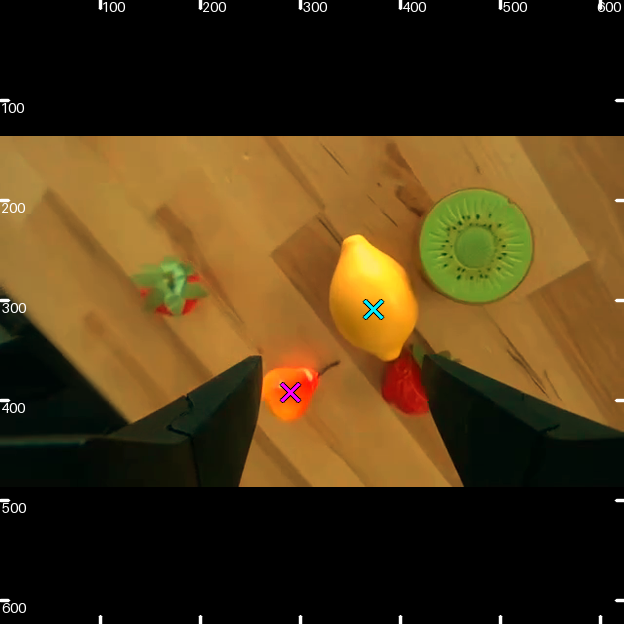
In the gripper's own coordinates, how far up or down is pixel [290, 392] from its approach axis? 2.1 inches down.
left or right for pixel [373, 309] Right.
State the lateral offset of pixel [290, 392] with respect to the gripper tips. 1.1 inches to the left.
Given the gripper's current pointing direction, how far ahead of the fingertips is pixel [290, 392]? About 2.4 inches.
